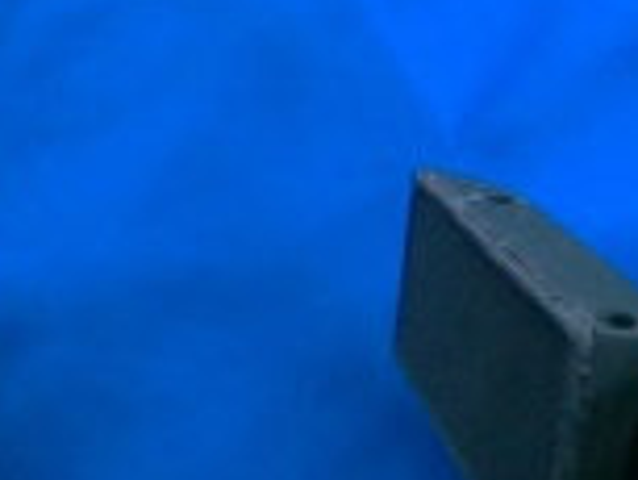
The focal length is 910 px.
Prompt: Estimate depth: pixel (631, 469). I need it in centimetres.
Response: About 7.5 centimetres

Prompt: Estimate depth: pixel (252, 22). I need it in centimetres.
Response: About 13.9 centimetres

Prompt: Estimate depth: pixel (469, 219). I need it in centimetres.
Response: About 8.9 centimetres

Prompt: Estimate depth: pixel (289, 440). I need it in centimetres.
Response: About 11.4 centimetres

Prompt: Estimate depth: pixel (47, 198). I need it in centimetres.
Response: About 12.0 centimetres

